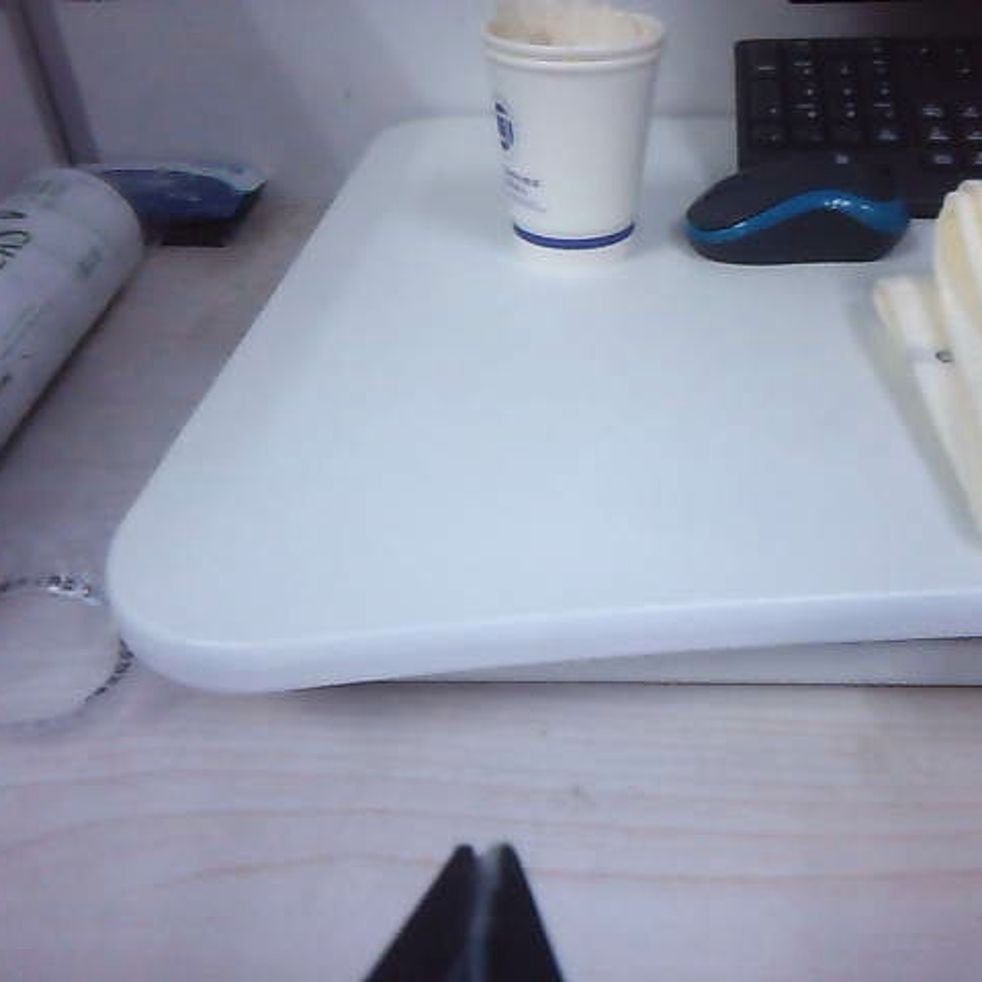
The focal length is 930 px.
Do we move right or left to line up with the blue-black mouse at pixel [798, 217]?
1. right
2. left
1
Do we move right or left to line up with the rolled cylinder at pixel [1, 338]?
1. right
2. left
2
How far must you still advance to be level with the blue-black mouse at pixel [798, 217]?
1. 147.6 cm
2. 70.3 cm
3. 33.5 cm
3
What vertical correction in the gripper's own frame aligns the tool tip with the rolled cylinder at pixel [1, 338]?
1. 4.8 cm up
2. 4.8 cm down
2
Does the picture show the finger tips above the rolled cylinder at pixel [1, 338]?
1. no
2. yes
1
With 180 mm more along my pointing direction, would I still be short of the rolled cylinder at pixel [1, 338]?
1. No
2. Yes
2
